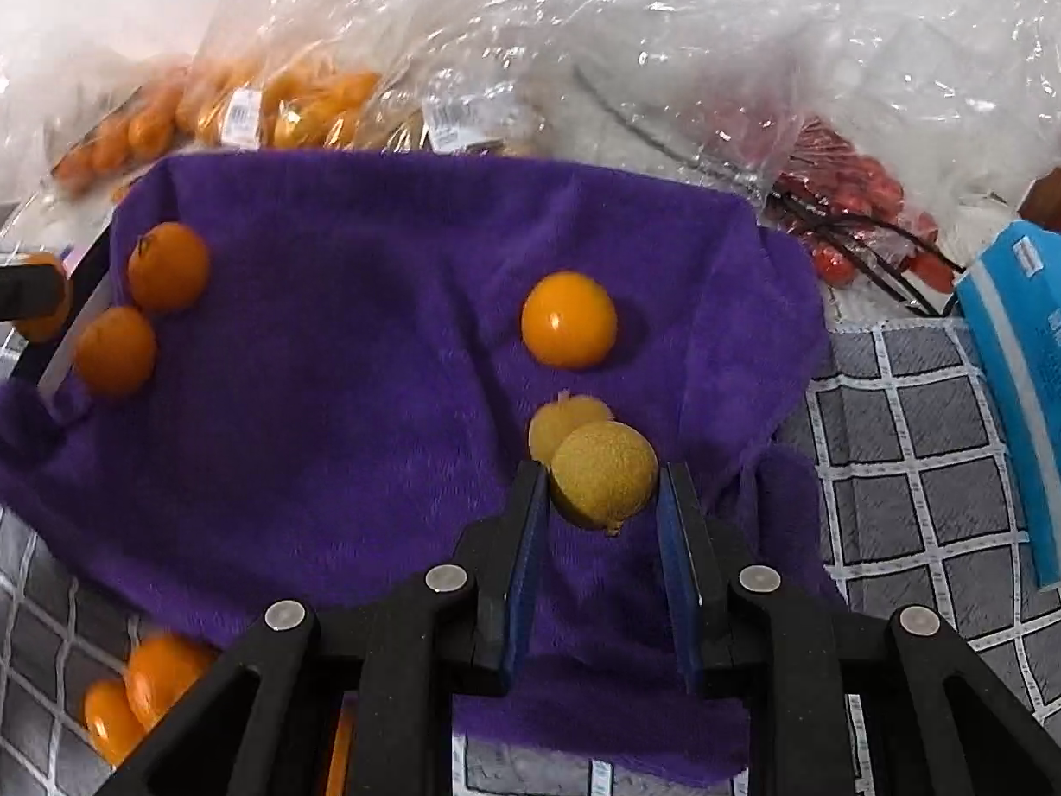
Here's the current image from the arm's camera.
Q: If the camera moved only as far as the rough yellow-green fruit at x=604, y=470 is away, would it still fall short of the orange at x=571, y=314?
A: yes
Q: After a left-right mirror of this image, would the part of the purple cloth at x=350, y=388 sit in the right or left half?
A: right
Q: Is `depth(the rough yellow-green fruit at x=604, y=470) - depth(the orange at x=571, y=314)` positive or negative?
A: negative
